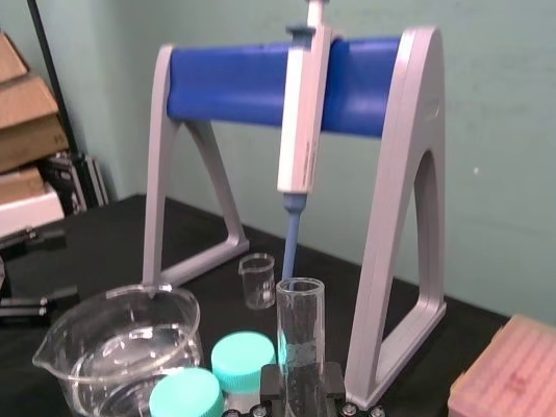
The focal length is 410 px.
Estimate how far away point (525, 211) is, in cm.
63.0
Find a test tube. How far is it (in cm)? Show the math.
Pixel: (308, 401)
Edge pixels: (280, 369), (323, 367)
Apparent span = sqrt((323 - 280)^2 + (369 - 367)^2) = 43 px
True span: about 1.6 cm
Depth = focal length * true span / apparent span = 410 * 1.6 / 43 = 15.3 cm
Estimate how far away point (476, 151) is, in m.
0.649
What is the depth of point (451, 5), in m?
0.598
